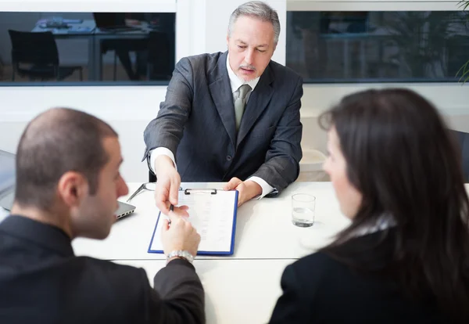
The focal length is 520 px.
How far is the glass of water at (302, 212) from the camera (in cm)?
175.1
